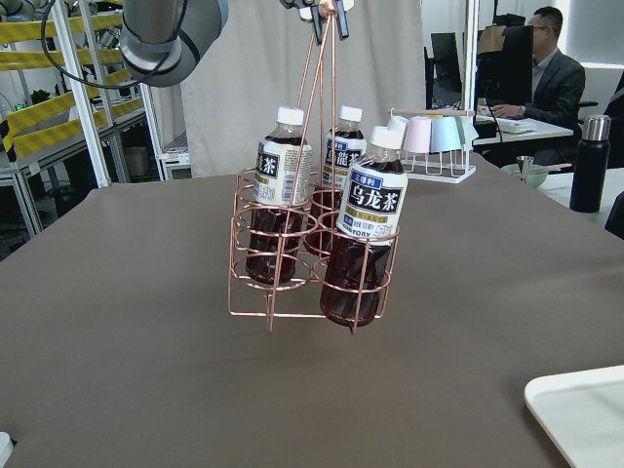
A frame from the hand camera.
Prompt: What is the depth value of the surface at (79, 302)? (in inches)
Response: 29.4 inches

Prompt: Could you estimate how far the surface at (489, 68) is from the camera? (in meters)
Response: 2.172 meters

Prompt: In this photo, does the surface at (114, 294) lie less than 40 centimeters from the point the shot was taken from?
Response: no

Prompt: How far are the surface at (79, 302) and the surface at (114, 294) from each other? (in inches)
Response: 2.2 inches

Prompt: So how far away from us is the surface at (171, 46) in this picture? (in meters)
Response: 0.649 meters

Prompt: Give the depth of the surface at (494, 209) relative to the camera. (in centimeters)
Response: 97.8 centimeters

